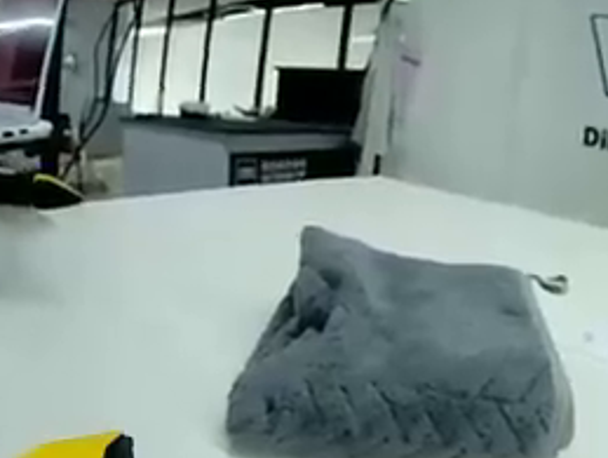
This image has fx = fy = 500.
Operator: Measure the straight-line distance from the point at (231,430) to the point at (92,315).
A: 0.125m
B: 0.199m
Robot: B
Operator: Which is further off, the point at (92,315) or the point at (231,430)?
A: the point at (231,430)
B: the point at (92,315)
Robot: B
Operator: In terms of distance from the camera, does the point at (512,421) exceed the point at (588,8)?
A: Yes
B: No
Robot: B
